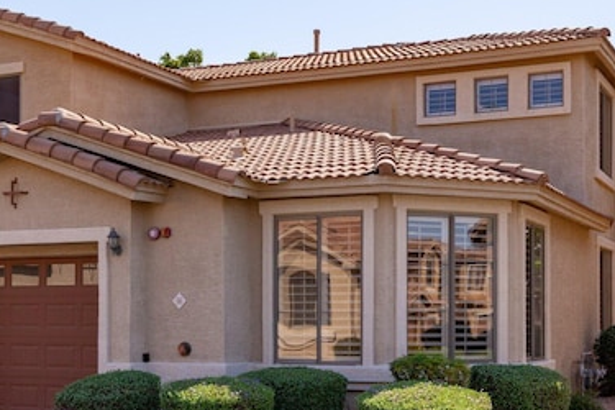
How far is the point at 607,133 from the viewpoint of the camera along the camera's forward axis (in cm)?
1951

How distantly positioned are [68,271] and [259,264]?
289 cm

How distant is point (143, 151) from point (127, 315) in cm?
224

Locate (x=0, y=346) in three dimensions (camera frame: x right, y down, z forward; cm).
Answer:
(-458, 212, 1586)

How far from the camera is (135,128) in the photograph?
64.5 feet

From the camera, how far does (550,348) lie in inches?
635

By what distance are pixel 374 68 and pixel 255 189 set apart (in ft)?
18.0

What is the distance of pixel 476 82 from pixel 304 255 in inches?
218

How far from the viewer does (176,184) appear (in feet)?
47.1

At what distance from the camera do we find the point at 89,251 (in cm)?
1505

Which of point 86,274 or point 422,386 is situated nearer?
point 422,386

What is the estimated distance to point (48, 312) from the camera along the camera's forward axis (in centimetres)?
1555

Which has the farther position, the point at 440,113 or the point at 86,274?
the point at 440,113

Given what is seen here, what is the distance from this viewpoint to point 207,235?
1409 centimetres

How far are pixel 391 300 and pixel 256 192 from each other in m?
2.37

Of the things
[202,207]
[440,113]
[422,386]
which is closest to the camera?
[422,386]

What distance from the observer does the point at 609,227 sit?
61.3ft

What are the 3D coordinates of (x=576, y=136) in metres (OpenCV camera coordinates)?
(4.53, -1.15, 17.31)

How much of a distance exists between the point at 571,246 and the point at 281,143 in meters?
5.23

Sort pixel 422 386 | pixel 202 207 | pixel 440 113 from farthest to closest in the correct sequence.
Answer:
1. pixel 440 113
2. pixel 202 207
3. pixel 422 386

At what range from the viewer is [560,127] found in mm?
17432

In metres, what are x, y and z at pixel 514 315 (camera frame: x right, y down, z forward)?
(2.95, 1.58, 14.74)
